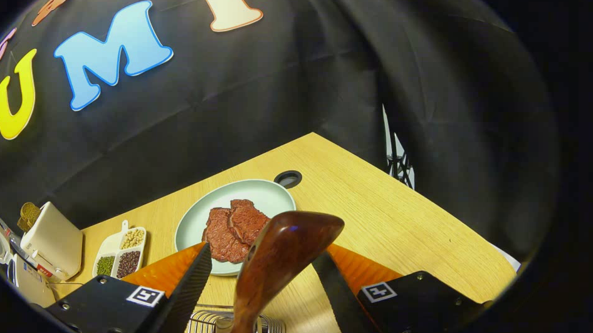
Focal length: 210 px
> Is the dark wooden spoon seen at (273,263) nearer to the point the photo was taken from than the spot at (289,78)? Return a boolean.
True
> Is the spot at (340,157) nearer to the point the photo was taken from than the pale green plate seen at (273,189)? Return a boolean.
False
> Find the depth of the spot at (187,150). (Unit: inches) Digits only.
20.1
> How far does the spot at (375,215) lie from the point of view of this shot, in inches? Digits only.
10.5
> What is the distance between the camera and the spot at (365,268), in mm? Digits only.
102
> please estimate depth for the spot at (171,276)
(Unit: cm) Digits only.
8.0
